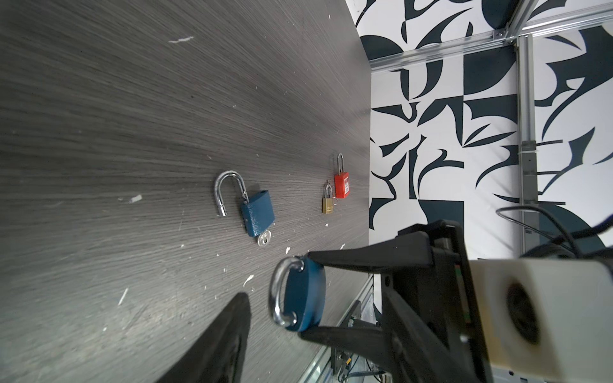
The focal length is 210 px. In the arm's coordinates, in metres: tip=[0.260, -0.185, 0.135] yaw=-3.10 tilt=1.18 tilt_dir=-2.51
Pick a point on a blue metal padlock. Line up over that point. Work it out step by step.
Blue metal padlock: at (305, 288)
Where the gripper would land: (270, 297)
Error right in the image ≈ 0.026 m
Error up in the image ≈ -0.004 m
Image right, in the arm's axes = (cos(yaw), sin(yaw)) = (cos(-3.10), sin(-3.10)) = (-0.999, -0.042)
Image up, in the arm's axes = (-sin(yaw), cos(yaw)) = (0.042, -0.999)
Move = error right × image right + error up × image up = 0.026 × (-0.999, -0.042) + (-0.004) × (0.042, -0.999) = (-0.026, 0.003) m
New position = tip + move = (0.260, -0.185) + (-0.026, 0.003) = (0.234, -0.182) m
Length of the move = √((-0.026)² + 0.003²) = 0.026 m
Lined up before the move (within 0.02 m)? 0.026 ≥ 0.02, so no
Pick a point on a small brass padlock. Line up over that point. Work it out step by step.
Small brass padlock: at (329, 204)
Where the gripper would land: (270, 297)
Error right in the image ≈ 0.296 m
Error up in the image ≈ 0.038 m
Image right, in the arm's axes = (cos(yaw), sin(yaw)) = (cos(-3.10), sin(-3.10)) = (-0.999, -0.042)
Image up, in the arm's axes = (-sin(yaw), cos(yaw)) = (0.042, -0.999)
Move = error right × image right + error up × image up = 0.296 × (-0.999, -0.042) + 0.038 × (0.042, -0.999) = (-0.294, -0.050) m
New position = tip + move = (0.260, -0.185) + (-0.294, -0.050) = (-0.034, -0.235) m
Length of the move = √((-0.294)² + (-0.050)²) = 0.298 m
Lined up before the move (within 0.02 m)? 0.298 ≥ 0.02, so no
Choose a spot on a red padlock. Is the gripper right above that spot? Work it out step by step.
Red padlock: at (341, 178)
Where the gripper would land: (270, 297)
Error right in the image ≈ 0.341 m
Error up in the image ≈ 0.086 m
Image right, in the arm's axes = (cos(yaw), sin(yaw)) = (cos(-3.10), sin(-3.10)) = (-0.999, -0.042)
Image up, in the arm's axes = (-sin(yaw), cos(yaw)) = (0.042, -0.999)
Move = error right × image right + error up × image up = 0.341 × (-0.999, -0.042) + 0.086 × (0.042, -0.999) = (-0.337, -0.100) m
New position = tip + move = (0.260, -0.185) + (-0.337, -0.100) = (-0.077, -0.285) m
Length of the move = √((-0.337)² + (-0.100)²) = 0.352 m
Lined up (within 0.02 m)? 0.352 ≥ 0.02, so no
